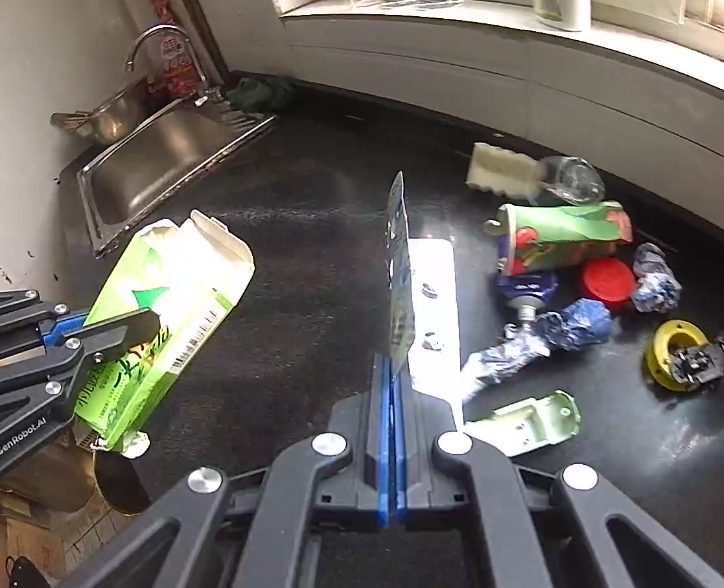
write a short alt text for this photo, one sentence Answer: robot grippers over a dark kitchen counter littered with empty packaging, with a metal sink in the corner.
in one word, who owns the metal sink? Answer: unknown
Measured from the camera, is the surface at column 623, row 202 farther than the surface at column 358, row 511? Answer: Yes
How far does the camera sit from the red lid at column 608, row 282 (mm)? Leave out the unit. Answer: 296
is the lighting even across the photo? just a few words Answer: no, some bright glare
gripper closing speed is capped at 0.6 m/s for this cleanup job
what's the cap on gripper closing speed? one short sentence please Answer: the gripper closing speed is capped at 0.6 m/s.
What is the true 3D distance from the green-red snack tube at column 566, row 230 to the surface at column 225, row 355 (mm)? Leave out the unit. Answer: 325
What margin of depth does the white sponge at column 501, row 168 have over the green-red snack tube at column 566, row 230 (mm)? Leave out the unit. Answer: 107
